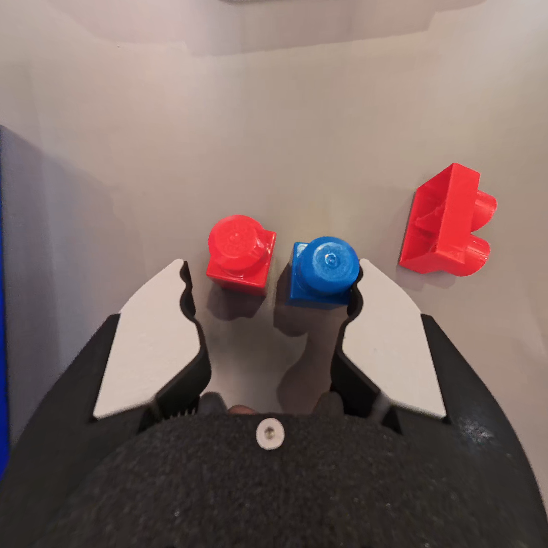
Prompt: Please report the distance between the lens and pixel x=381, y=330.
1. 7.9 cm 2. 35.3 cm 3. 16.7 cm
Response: 1.

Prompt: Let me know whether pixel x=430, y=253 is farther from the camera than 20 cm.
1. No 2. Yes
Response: 1.

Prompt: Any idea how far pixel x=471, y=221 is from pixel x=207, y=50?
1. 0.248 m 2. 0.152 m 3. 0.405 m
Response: 1.

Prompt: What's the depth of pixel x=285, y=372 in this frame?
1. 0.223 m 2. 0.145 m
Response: 2.

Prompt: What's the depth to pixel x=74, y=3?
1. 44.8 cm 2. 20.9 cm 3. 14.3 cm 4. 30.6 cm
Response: 2.

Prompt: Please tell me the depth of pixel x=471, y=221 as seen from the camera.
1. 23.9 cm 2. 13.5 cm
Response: 2.

